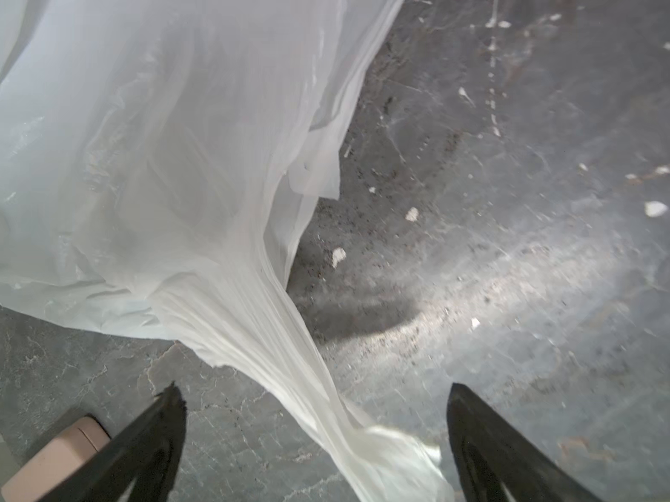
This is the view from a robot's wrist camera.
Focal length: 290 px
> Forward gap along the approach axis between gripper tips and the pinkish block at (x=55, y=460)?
About 9.3cm.
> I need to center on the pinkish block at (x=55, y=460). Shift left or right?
Left.
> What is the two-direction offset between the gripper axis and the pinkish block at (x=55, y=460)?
24.9cm to the left and 20.8cm down.
